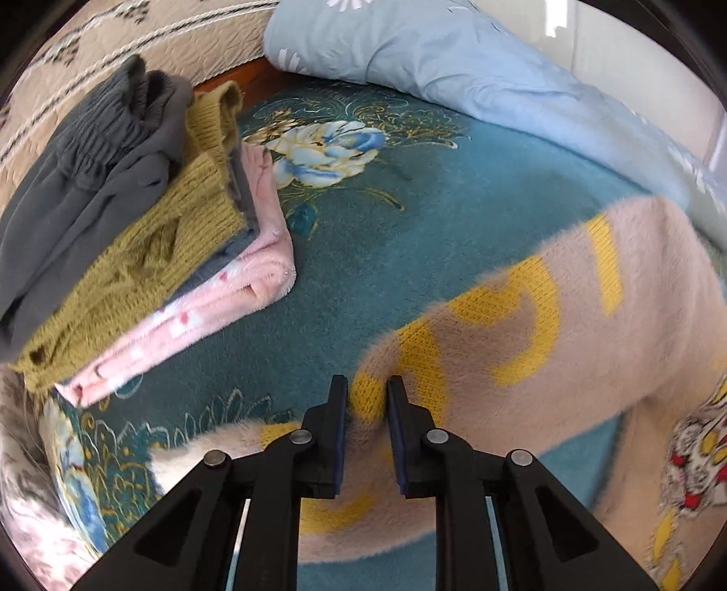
<question>Where in the image do you see the teal blanket, and how far from the camera (in centimetres)?</question>
<answer>(409, 227), 23.6 cm</answer>
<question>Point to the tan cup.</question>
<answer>Not visible.</answer>
<question>Looking at this photo, what's the depth of the fuzzy beige sweater at (590, 328)?</question>
<answer>13.4 cm.</answer>
